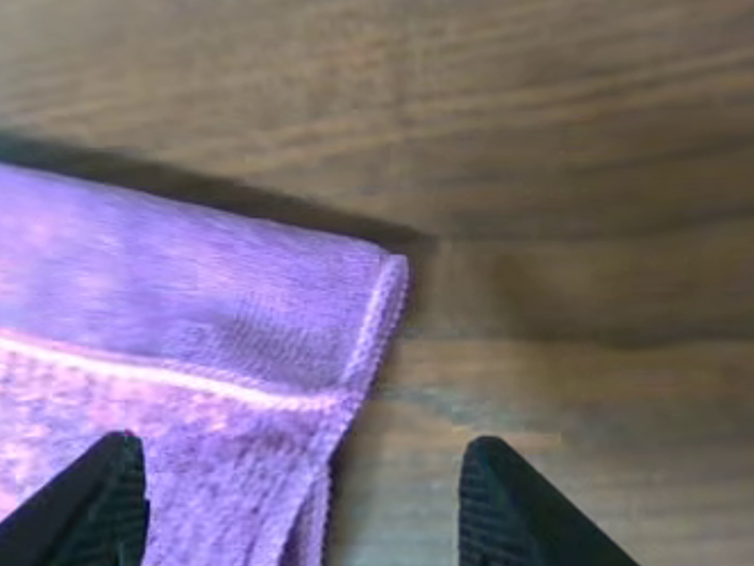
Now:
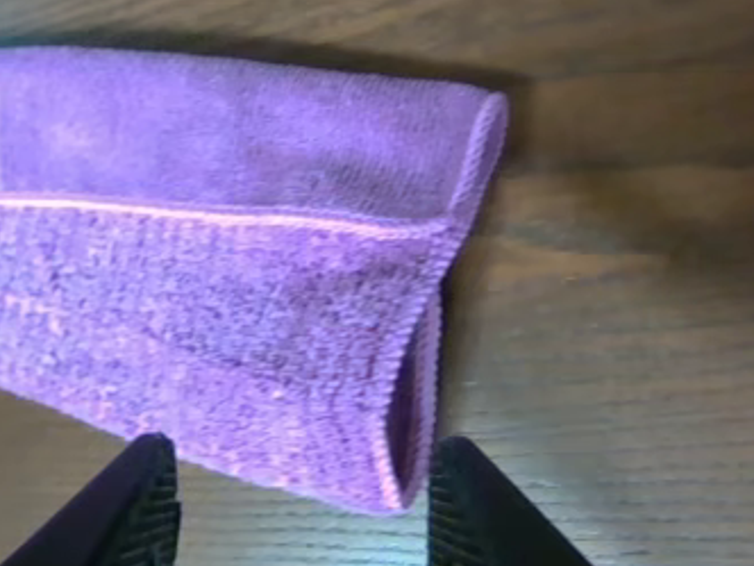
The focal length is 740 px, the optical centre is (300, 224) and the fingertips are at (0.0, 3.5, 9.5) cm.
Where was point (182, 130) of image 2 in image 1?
[66, 262]
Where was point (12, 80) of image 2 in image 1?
out of view
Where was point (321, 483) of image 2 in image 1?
out of view
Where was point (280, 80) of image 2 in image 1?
[175, 219]
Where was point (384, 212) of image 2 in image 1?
[274, 377]
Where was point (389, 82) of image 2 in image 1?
[288, 233]
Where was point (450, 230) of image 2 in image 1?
[343, 402]
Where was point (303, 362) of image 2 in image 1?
[177, 540]
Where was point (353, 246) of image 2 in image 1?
[239, 408]
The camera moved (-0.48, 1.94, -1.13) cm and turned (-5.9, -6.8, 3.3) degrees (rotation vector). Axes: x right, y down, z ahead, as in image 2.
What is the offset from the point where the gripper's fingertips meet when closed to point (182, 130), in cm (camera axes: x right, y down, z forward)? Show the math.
Same point in image 1: (66, 262)
Lens distortion: small
Without the rotation = (66, 262) rotated by (5.9, 6.8, -3.3) degrees = (160, 196)
Parallax in y = 196 - 130 = 66 px
Pixels from centre = 196 - 224 = -28 px
Depth = (focal length * move down - pixels from centre * move ahead) / parallax = (740 * 1.94 - (-28) * (-1.13)) / 66 = (1435.6 - 31.64) / 66 = 1403.96 / 66 = 21.3 cm
Right of the camera = (x - centre x) * depth / focal length = (182 - 300) * 21.3 / 740 = -3.4 cm
Down from the camera = (y - centre y) * depth / focal length = (130 - 224) * 21.3 / 740 = -2.7 cm
Offset = (right, down, depth) - fingertips = (-3.4, -2.7, 21.3) - (0.0, 3.5, 9.5) = (-3.4, -6.2, 11.8) cm
Between the fingers? no
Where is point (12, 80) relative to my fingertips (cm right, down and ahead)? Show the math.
Same point in image 1: out of view, so can't triangulate
Estimated depth: about 25.3 cm
Right of the camera = (x - centre x) * depth / focal length = (12 - 300) * 25.3 / 740 = -9.8 cm
Down from the camera = (y - centre y) * depth / focal length = (80 - 224) * 25.3 / 740 = -4.9 cm
Offset = (right, down, depth) - fingertips = (-9.8, -4.9, 25.3) - (0.0, 3.5, 9.5) = (-9.8, -8.4, 15.8) cm
Between the fingers? no
